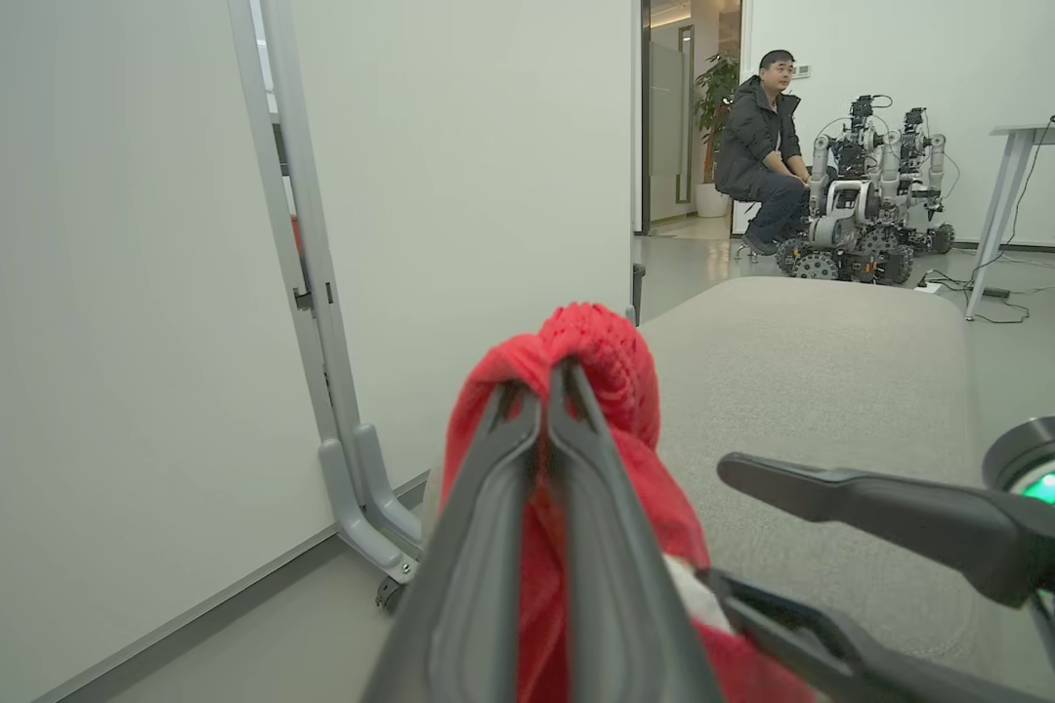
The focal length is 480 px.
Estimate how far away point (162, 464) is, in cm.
62.8
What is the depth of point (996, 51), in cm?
245.4
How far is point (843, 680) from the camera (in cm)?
8.1
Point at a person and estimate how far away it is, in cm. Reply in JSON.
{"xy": [760, 146], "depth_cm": 289.5}
